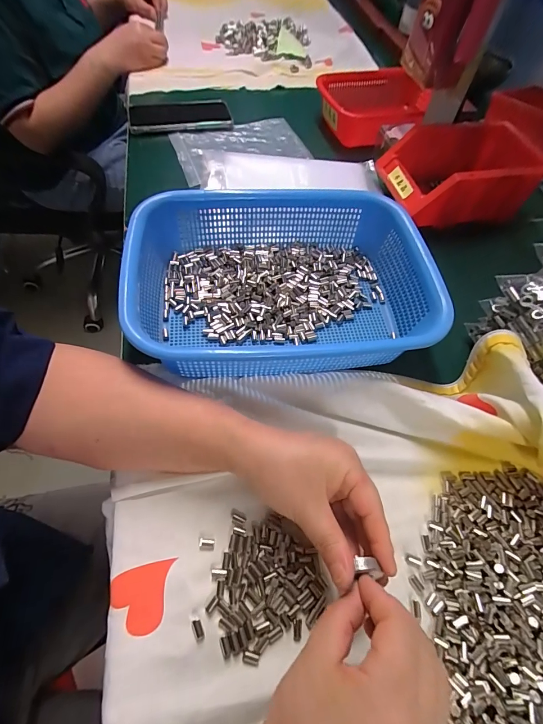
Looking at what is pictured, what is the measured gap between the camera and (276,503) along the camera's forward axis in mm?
230

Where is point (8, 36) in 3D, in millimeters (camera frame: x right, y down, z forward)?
(-436, -539, 562)

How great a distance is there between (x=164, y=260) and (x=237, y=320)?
0.114 metres

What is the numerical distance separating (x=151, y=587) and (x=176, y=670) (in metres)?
0.052

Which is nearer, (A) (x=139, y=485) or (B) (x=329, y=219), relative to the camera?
(A) (x=139, y=485)

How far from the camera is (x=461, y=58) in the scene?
0.379m

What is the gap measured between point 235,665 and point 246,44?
106.4 centimetres

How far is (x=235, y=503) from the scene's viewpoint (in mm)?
275

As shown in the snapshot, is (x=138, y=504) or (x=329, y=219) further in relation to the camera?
(x=329, y=219)

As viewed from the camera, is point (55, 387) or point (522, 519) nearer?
point (55, 387)

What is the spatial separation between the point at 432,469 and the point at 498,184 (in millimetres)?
355

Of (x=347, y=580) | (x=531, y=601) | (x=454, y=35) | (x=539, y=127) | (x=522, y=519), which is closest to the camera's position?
(x=347, y=580)

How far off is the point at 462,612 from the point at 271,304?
30.4 centimetres

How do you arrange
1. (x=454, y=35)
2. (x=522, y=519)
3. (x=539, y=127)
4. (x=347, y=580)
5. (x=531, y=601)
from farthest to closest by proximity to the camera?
(x=539, y=127) → (x=454, y=35) → (x=522, y=519) → (x=531, y=601) → (x=347, y=580)

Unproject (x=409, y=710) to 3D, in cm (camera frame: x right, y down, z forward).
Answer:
(6.1, 15.3, 14.9)

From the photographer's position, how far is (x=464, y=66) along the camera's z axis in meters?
0.395

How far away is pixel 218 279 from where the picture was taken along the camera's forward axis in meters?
0.373

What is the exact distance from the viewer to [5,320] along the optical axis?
250 millimetres

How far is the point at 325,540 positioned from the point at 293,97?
79.1cm

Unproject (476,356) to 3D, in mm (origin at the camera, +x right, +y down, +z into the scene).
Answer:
(182, -5, 302)

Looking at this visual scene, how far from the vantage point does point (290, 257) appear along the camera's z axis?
39.9 centimetres

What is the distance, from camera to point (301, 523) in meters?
0.222

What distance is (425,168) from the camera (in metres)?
0.489
